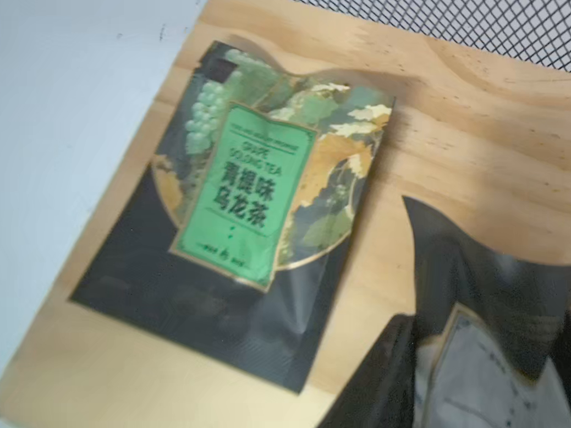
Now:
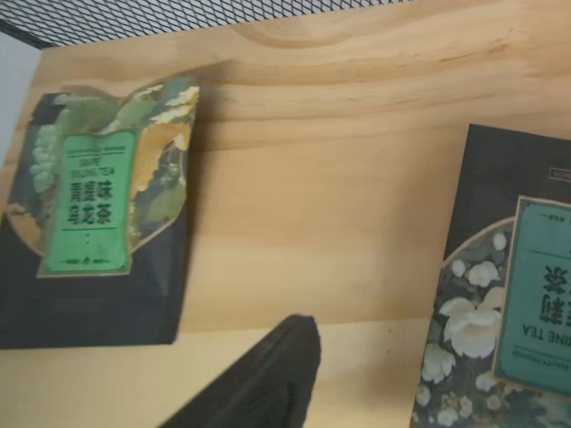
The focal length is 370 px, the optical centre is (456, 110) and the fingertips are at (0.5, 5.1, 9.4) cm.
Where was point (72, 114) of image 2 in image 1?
[243, 80]
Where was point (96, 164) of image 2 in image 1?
[263, 156]
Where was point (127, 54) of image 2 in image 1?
[306, 23]
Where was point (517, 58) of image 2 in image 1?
out of view
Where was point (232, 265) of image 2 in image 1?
[375, 325]
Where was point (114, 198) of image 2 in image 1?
[273, 203]
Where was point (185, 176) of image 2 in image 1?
[353, 207]
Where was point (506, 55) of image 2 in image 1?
out of view
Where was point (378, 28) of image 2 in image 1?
out of view
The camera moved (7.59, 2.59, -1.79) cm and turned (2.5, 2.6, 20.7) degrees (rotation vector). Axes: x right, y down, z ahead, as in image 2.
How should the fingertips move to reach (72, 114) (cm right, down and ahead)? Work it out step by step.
In image 1: (243, 80)
Lens distortion: small
Without the rotation = (243, 80) rotated by (-2.5, -2.6, -20.7) degrees = (226, 178)
Shift in x = 226 - 72 = 154 px
Pixels from centre = 226 - 456 = -230 px
Depth = (focal length * move right - pixels from centre * move ahead) / shift = (370 * 7.59 - (-230) * (-1.79)) / 154 = (2808.3 - 411.7) / 154 = 2396.6 / 154 = 15.6 cm
Right of the camera = (x - centre x) * depth / focal length = (72 - 456) * 15.6 / 370 = -16.2 cm
Down from the camera = (y - centre y) * depth / focal length = (114 - 110) * 15.6 / 370 = 0.2 cm
From the fingertips = (right, down, depth) - fingertips = (-16.2, 0.2, 15.6) - (0.5, 5.1, 9.4) = (-16.7, -4.9, 6.2) cm
Is that point where the fingertips would close? no
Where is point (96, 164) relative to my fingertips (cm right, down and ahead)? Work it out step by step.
In image 1: (263, 156)
Lens distortion: small
Without the rotation = (263, 156) rotated by (-2.5, -2.6, -20.7) degrees = (272, 244)
Shift in x = 272 - 96 = 176 px
Pixels from centre = 272 - 456 = -184 px
Depth = (focal length * move right - pixels from centre * move ahead) / shift = (370 * 7.59 - (-184) * (-1.79)) / 176 = (2808.3 - 329.36) / 176 = 2478.94 / 176 = 14.1 cm
Right of the camera ≈ -13.8 cm
Down from the camera ≈ 1.9 cm
From the fingertips = (right, down, depth) - fingertips = (-13.8, 1.9, 14.1) - (0.5, 5.1, 9.4) = (-14.3, -3.2, 4.7) cm
Is that point where the fingertips would close? no
